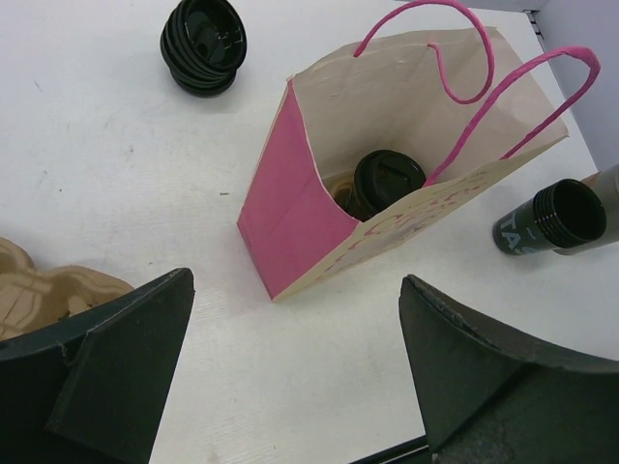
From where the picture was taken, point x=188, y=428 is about 40 cm away.
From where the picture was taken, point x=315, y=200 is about 25 cm away.
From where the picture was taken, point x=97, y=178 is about 44 cm away.
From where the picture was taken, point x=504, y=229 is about 57 cm away.
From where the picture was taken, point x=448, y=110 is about 38 cm away.
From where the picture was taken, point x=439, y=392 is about 10 cm away.
